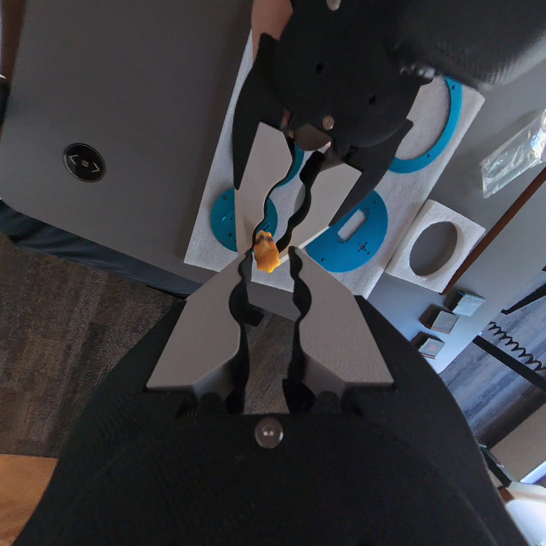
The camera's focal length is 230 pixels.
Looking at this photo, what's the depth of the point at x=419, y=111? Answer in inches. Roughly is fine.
11
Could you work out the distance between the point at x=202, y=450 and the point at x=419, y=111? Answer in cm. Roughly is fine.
37
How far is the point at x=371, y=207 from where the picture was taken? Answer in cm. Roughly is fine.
30
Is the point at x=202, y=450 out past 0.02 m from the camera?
yep
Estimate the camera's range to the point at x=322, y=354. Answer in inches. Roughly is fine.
3
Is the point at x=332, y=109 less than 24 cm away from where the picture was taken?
yep
